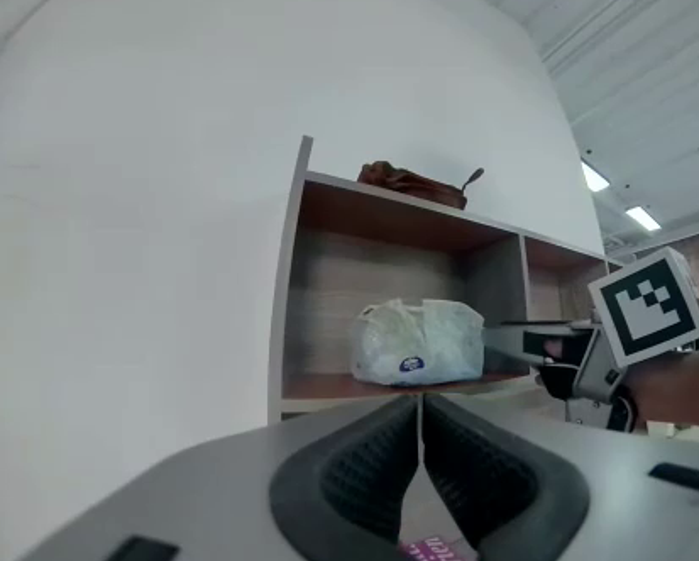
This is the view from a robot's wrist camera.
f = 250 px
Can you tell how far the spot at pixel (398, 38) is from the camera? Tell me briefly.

53.0 cm or so.

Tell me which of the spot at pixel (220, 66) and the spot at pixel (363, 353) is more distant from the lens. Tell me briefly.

The spot at pixel (220, 66) is deeper.

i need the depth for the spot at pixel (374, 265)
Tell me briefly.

It's roughly 39.9 cm from the lens.

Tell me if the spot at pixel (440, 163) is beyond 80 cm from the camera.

nope

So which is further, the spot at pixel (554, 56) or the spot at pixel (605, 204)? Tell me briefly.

the spot at pixel (605, 204)

